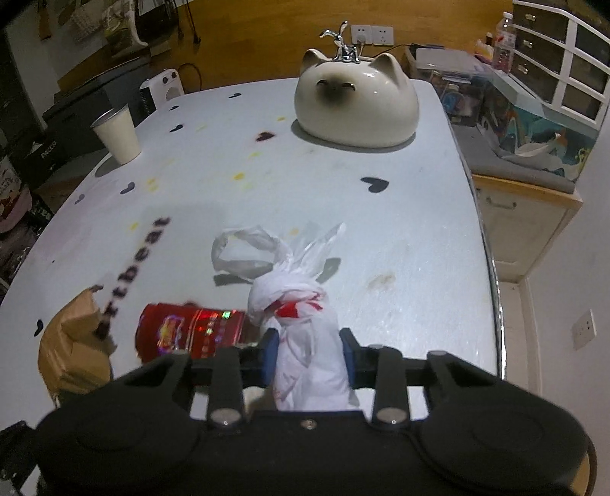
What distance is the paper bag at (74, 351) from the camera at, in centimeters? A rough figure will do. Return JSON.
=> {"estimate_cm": 16}
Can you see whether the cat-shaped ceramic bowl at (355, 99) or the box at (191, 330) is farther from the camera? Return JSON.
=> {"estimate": "cat-shaped ceramic bowl"}
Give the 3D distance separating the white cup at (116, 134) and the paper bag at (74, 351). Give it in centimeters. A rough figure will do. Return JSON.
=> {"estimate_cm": 41}
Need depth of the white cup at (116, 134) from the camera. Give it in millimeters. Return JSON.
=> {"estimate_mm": 381}
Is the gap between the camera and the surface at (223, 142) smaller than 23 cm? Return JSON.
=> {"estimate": false}
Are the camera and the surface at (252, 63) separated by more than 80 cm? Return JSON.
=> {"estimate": true}
